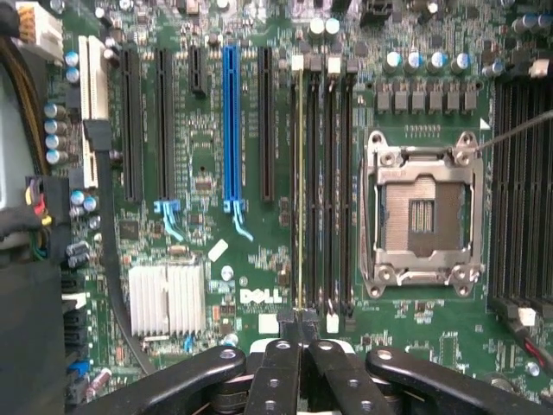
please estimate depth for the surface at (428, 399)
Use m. 0.089 m
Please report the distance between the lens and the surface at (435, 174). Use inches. 8.2 in
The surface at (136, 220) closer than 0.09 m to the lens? no
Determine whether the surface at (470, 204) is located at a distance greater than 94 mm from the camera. yes
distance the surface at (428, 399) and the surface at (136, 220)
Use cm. 18.6 cm
